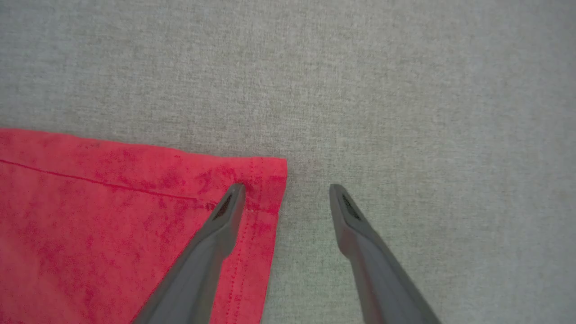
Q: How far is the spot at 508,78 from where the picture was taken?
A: 0.144 meters
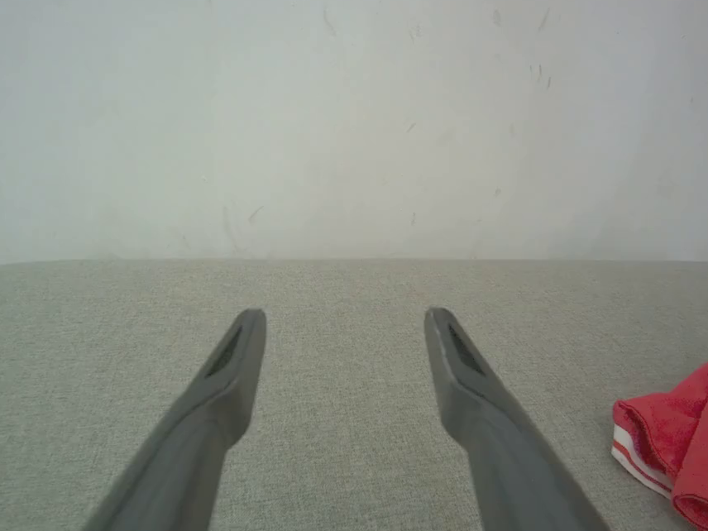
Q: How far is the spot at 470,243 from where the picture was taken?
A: 0.650 meters
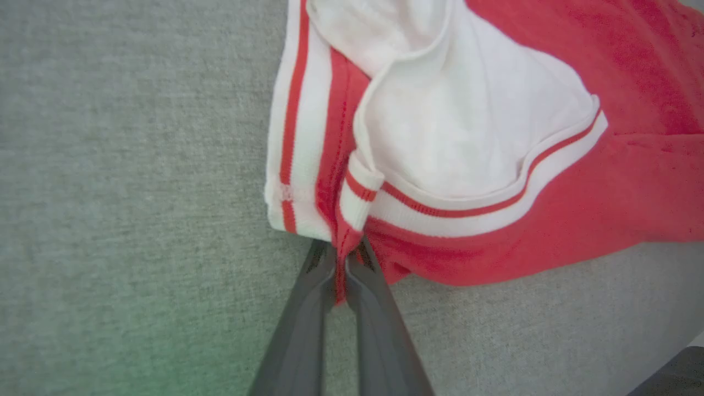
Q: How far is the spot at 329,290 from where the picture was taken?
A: 0.073 meters
